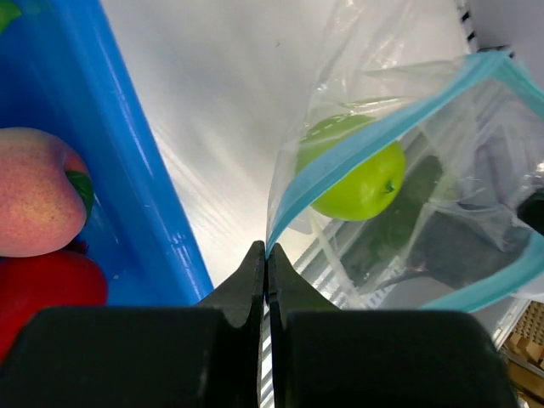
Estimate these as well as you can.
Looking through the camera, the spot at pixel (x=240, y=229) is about 332 millimetres away.
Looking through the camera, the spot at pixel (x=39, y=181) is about 176 millimetres away.
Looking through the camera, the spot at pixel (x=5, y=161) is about 170 millimetres away.
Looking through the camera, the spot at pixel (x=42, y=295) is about 195 millimetres away.
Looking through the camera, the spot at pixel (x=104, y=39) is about 136 millimetres away.
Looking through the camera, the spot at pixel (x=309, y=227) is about 377 millimetres away.
